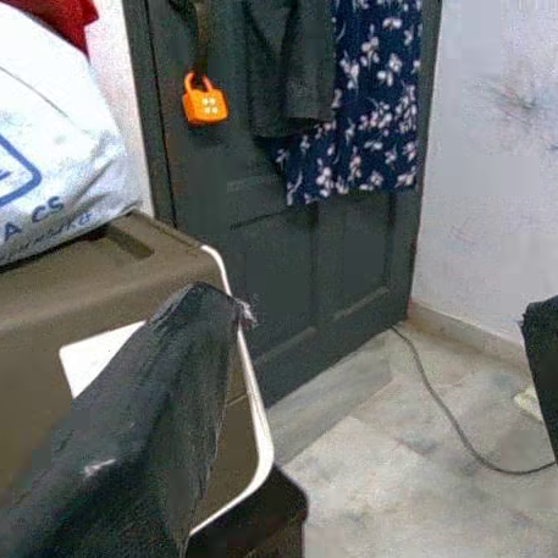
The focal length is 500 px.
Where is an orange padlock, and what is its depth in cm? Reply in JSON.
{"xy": [204, 104], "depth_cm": 76.6}
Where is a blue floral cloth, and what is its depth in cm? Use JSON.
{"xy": [364, 152], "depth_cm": 109.1}
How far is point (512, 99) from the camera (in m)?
1.129
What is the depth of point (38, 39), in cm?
29.4
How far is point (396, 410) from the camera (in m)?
1.130
